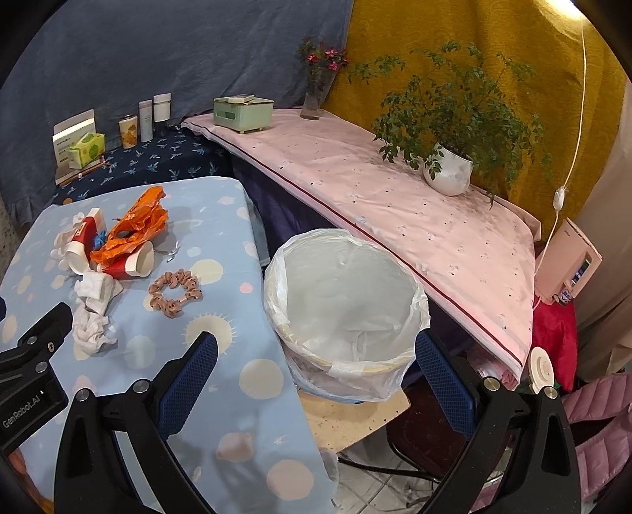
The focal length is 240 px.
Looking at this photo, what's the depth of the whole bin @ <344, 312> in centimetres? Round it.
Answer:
53
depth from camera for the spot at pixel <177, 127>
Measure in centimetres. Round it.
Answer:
87
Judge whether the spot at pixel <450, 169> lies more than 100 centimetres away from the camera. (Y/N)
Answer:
N
